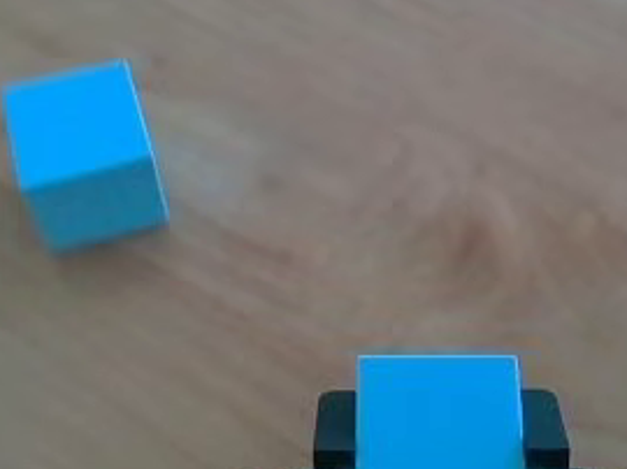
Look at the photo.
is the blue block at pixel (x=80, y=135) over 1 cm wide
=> Yes
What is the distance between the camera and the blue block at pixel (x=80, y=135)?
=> 20.8 cm
